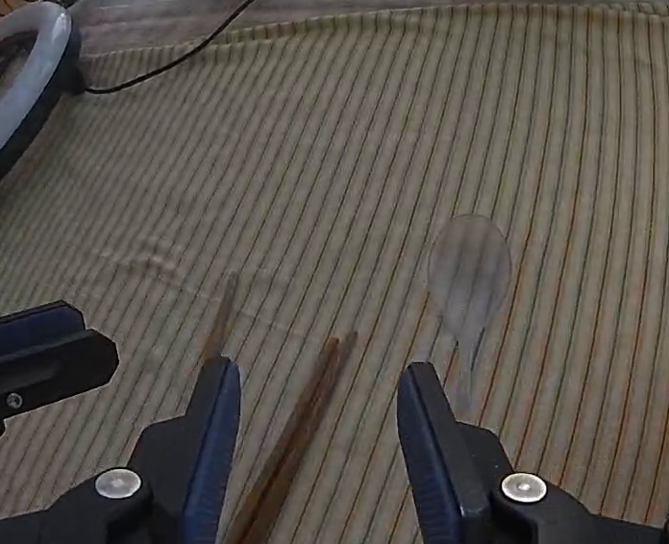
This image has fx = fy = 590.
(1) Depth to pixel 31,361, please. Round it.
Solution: 6 inches
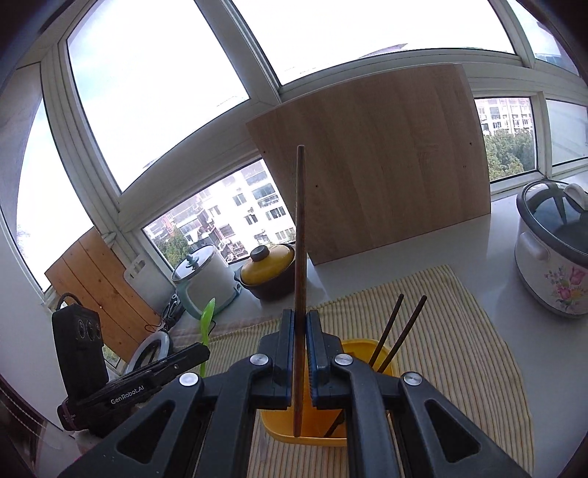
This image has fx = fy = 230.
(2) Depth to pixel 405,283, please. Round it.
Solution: 17 inches
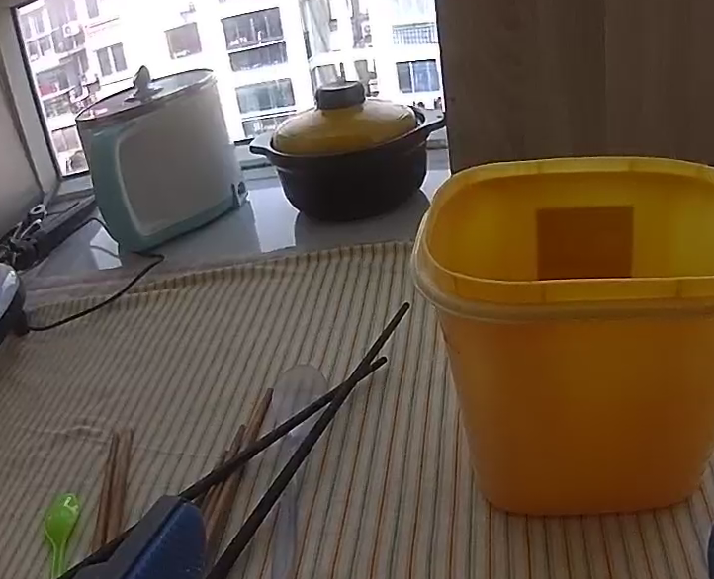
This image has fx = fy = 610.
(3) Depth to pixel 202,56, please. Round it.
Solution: 29 inches
